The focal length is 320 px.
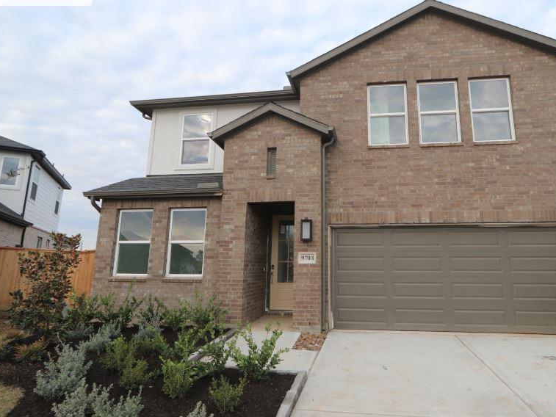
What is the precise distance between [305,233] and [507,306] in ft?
15.6

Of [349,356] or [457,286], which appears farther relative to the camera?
[457,286]

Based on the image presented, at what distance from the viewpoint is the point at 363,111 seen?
7998 millimetres

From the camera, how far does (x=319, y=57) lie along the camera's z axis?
8.34 metres

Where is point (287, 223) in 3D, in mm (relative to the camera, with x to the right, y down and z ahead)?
(296, 441, 9357)

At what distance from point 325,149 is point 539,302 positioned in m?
5.90

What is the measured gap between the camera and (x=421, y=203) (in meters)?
7.25

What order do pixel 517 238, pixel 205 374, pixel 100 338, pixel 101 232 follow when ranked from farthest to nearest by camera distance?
pixel 101 232 → pixel 517 238 → pixel 100 338 → pixel 205 374

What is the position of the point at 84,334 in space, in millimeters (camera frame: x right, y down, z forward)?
(-3325, 2176, 5817)

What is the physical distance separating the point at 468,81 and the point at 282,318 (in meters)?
7.68

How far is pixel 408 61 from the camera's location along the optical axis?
802 cm

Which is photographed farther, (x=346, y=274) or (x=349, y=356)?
(x=346, y=274)

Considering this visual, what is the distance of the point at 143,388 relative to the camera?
4015 mm

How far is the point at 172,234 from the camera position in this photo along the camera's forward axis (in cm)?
858

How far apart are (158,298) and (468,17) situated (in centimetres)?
1039

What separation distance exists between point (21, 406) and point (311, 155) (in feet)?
20.5

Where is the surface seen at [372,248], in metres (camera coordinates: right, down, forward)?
(2.24, 0.95, 7.46)

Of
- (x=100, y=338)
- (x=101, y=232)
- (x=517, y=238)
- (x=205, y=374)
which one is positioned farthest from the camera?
(x=101, y=232)

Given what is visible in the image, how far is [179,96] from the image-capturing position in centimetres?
1085

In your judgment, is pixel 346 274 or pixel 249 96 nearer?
pixel 346 274

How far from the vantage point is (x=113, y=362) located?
444 centimetres

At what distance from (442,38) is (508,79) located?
1932mm

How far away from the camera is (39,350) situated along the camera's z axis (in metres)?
4.98
